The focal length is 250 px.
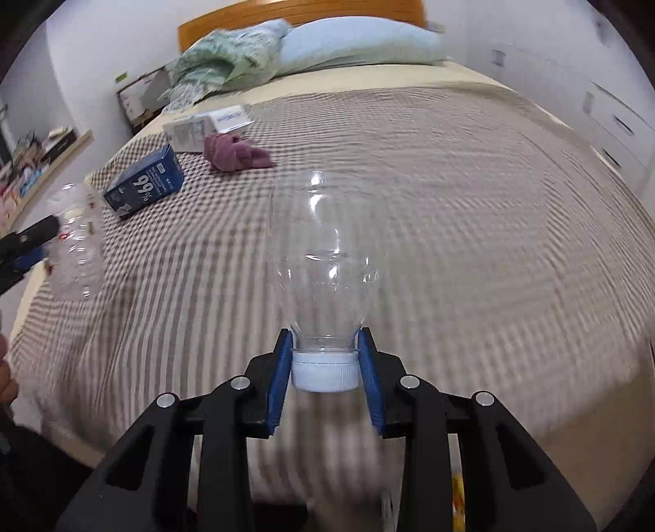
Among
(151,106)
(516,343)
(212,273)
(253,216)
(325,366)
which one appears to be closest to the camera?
(325,366)

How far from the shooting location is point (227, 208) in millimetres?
259

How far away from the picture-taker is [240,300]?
0.607ft

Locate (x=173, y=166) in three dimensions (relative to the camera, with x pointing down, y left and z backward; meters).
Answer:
(-0.152, 0.218, -0.290)

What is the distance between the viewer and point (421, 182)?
0.870 feet

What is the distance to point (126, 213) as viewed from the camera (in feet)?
0.925

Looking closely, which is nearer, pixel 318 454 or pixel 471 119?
pixel 318 454

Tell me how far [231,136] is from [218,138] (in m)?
0.018

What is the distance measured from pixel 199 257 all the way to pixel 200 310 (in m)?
0.060

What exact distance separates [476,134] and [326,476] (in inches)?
20.46

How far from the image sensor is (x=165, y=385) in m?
0.145

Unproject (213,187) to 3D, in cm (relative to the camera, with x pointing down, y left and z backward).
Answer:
(-11.1, 14.8, -29.4)

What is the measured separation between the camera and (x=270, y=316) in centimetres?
17.6

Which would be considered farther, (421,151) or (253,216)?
(421,151)

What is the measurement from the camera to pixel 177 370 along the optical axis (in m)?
0.152

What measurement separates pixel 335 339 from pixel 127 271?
0.250m

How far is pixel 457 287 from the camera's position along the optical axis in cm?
18.0
